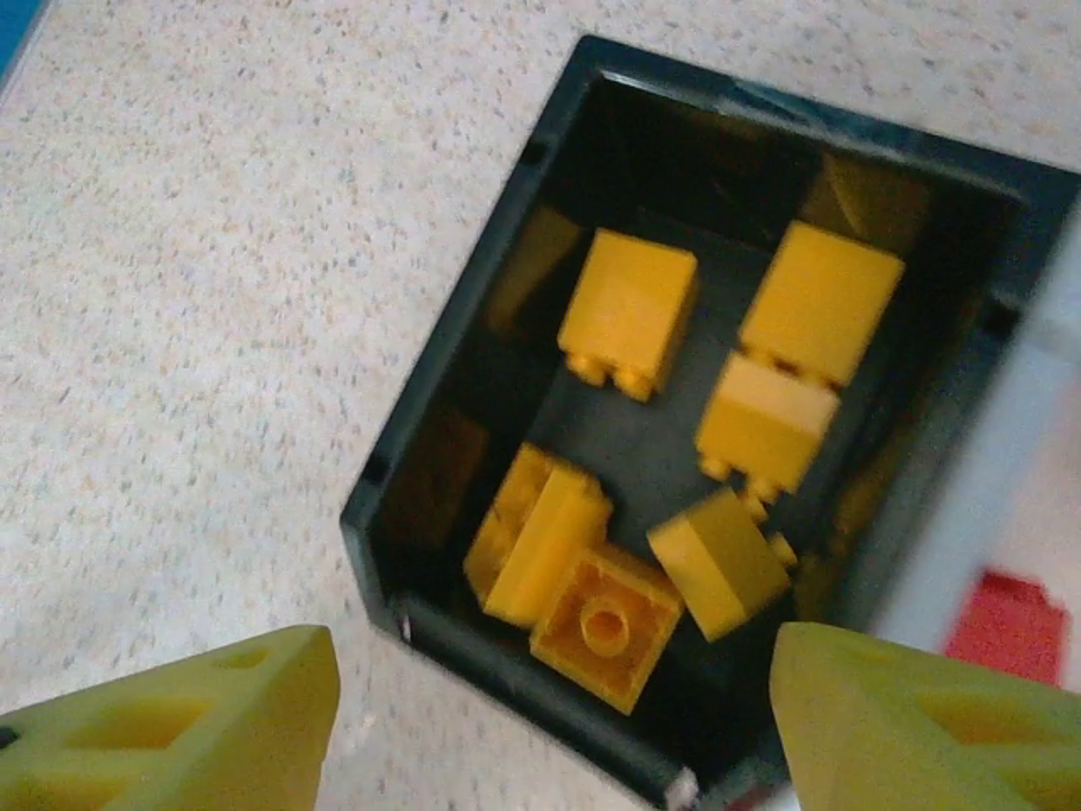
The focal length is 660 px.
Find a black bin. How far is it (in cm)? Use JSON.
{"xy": [654, 147], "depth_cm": 18.5}
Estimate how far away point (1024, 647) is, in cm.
16.1
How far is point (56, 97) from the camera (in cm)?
33.4
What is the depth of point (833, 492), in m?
0.198
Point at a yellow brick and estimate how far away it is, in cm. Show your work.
Position in the image: (605, 625)
Edge pixels: (555, 594), (660, 652)
Size in the image = √((660 - 555)² + (652 - 594)²) = 120 px
Actual size ≈ 3.2 cm
Distance = focal length · actual size / size in the image = 660 · 3.2 / 120 = 17.6 cm
